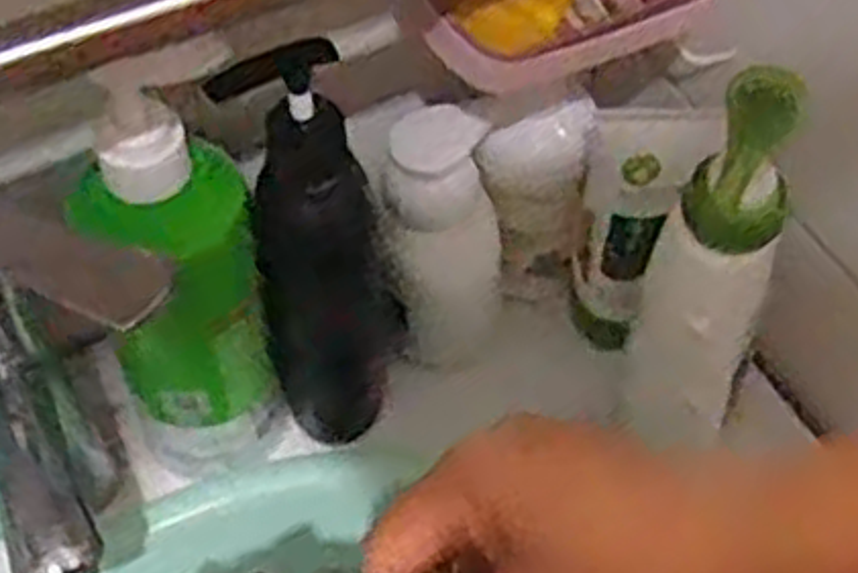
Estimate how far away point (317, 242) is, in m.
0.48
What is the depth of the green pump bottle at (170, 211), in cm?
48.5
